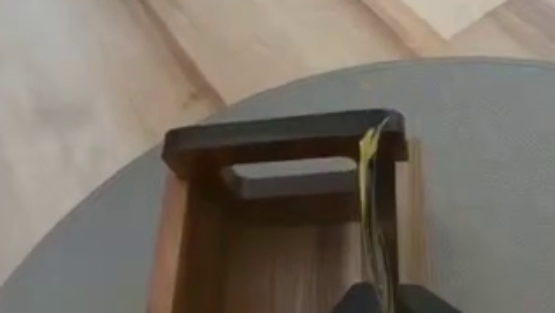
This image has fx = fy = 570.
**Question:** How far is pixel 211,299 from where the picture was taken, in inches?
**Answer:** About 7.1 inches.

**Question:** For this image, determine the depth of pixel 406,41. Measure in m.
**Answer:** 0.249 metres, roughly.

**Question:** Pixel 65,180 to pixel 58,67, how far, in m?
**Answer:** approx 0.067 metres

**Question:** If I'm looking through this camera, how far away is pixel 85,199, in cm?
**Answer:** 24.7 centimetres or so.

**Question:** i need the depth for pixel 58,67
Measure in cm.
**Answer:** Estimated at 29.5 centimetres.

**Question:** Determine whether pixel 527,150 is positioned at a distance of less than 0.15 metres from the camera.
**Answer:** No

